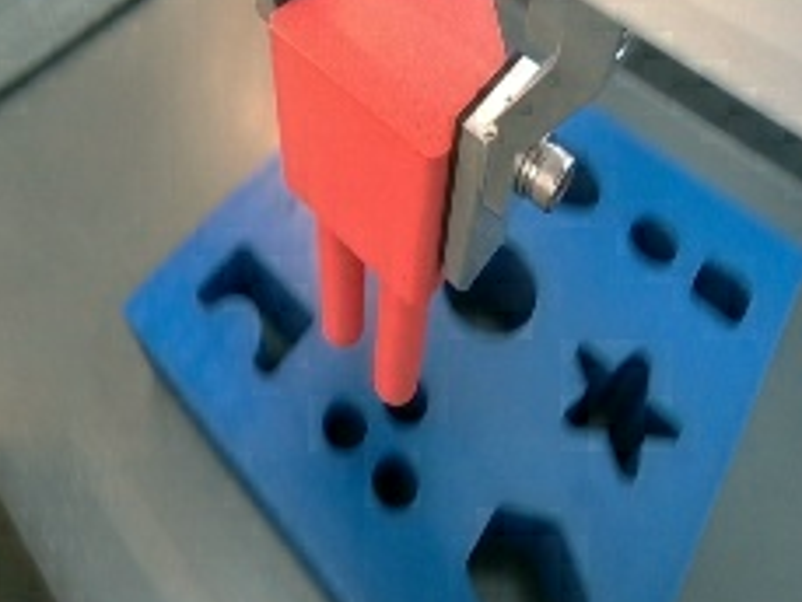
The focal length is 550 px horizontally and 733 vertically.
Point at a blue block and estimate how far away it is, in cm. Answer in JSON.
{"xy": [677, 316], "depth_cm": 23.9}
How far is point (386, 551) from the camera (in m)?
0.200
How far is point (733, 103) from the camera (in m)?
0.337
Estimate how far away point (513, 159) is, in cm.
11.1
